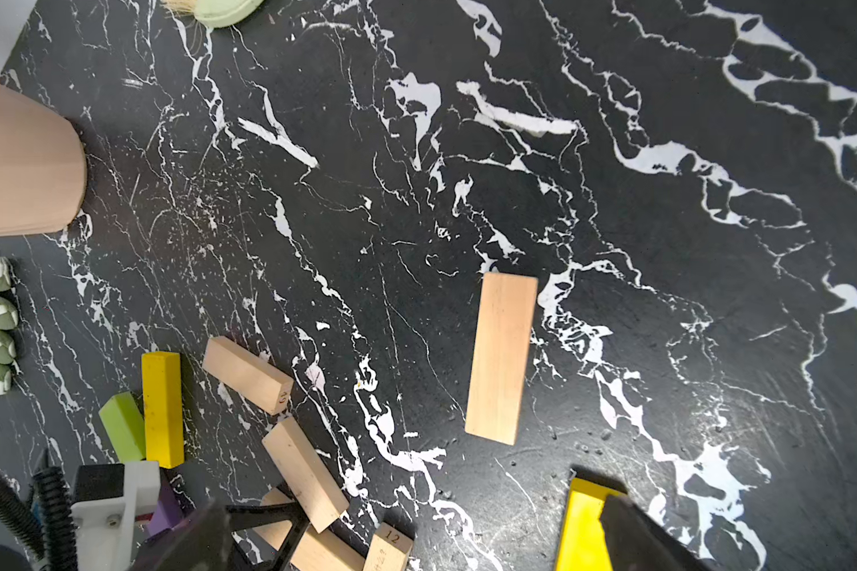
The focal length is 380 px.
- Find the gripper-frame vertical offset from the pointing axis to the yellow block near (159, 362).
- Down by 9.9 centimetres
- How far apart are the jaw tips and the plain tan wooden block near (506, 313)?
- 13.6 centimetres
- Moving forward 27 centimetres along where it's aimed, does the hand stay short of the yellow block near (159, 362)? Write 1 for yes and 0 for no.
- 0
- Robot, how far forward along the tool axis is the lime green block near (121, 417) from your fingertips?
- 19.7 centimetres
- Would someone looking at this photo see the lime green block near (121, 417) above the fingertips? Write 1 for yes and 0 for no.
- 1
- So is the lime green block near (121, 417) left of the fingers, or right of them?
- Left
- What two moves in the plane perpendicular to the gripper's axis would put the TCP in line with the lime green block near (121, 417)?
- Left by 26.8 centimetres, then down by 15.3 centimetres
